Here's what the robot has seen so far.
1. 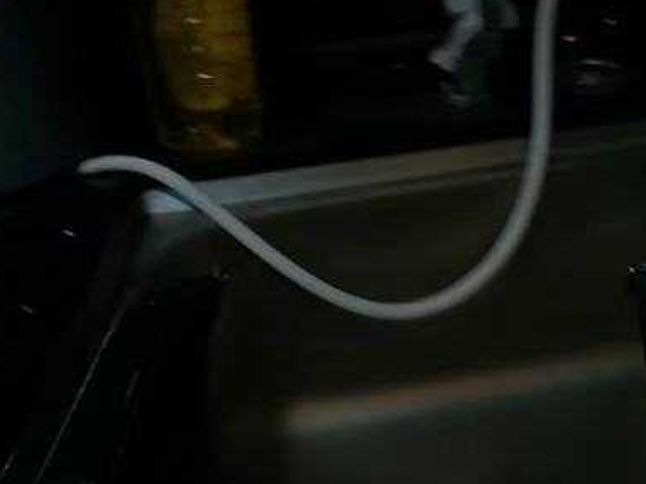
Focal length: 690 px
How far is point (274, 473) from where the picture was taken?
Roughly 51.5 cm.
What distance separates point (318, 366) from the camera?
Roughly 52.9 cm.
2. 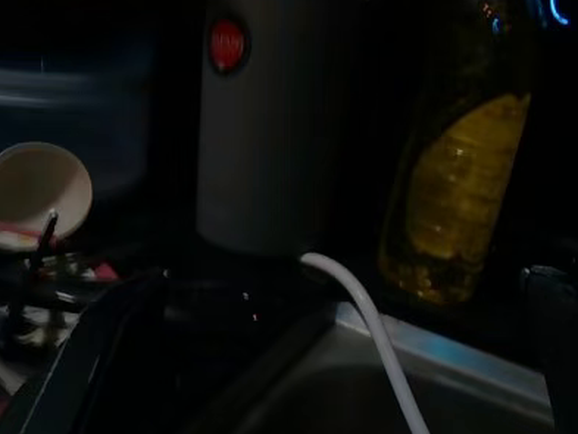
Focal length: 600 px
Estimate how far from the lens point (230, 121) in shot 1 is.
Roughly 51.6 cm.
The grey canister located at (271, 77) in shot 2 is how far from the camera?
Roughly 41.8 cm.
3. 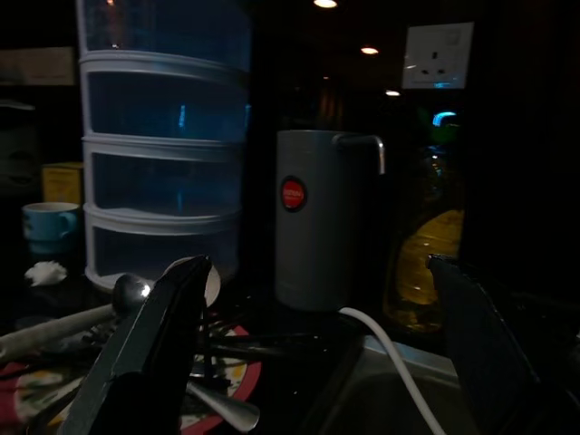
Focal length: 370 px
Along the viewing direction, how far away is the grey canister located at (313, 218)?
Roughly 46.9 cm.
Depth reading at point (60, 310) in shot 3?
Roughly 45.2 cm.
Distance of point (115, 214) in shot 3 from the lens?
Roughly 48.4 cm.
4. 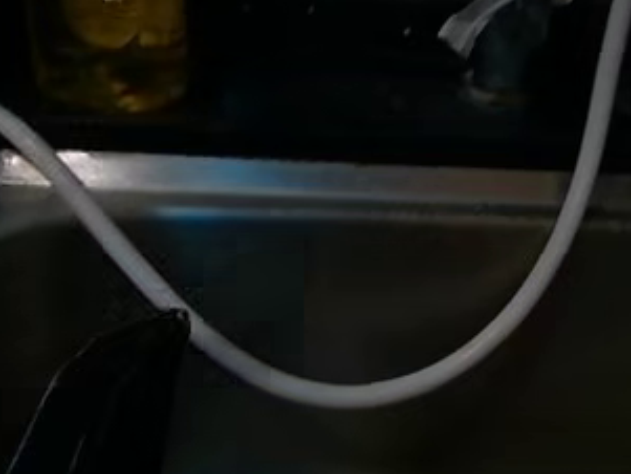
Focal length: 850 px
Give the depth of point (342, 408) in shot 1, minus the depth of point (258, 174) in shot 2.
9.8 cm.
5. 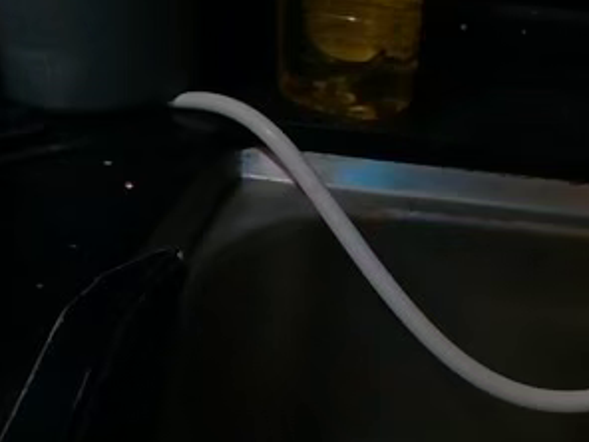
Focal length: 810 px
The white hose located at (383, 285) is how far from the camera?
Roughly 40.6 cm.
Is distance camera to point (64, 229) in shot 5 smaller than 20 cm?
No.
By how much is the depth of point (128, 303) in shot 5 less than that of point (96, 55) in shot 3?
35.7 cm.
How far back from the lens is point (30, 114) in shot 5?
Roughly 43.8 cm.
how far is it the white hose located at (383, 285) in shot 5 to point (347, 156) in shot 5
Roughly 7.8 cm.
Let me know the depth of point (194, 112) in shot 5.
Roughly 44.8 cm.
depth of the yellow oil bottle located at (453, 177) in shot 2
Roughly 44.4 cm.
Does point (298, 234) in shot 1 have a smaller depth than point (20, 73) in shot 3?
Yes.
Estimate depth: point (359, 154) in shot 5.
Roughly 43.9 cm.
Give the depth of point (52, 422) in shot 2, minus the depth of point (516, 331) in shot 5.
-36.9 cm.
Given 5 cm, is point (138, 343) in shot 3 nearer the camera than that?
No.
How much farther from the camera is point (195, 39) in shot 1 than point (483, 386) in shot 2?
8.9 cm.
